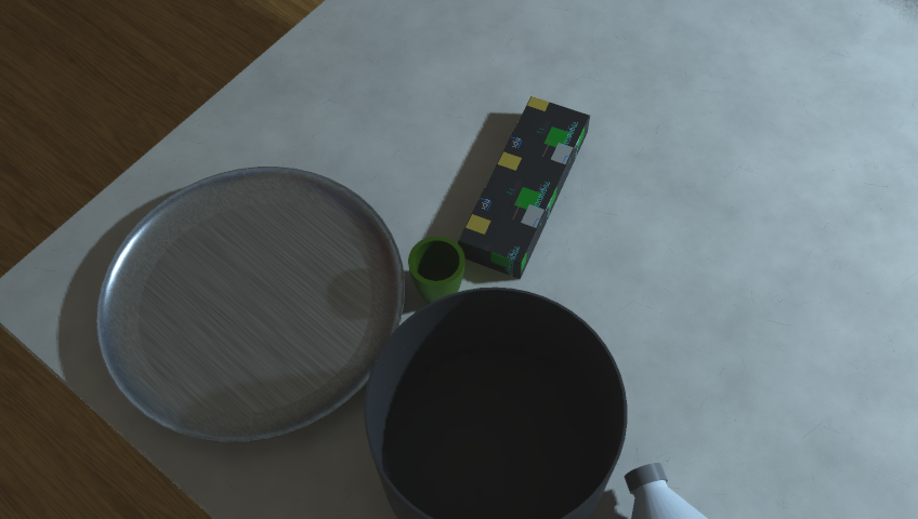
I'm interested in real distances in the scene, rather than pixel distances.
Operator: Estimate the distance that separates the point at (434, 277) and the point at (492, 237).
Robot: 6.2 centimeters
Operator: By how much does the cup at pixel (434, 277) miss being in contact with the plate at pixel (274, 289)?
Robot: 0.7 centimeters
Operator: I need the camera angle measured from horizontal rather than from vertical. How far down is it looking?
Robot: 61 degrees
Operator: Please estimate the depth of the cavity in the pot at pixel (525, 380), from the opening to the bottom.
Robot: 11.3 centimeters
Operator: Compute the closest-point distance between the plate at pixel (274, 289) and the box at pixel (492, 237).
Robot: 5.1 centimeters
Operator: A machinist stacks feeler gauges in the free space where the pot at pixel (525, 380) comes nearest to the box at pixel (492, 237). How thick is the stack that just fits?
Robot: 7.0 centimeters
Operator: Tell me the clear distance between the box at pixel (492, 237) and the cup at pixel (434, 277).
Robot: 1.4 centimeters
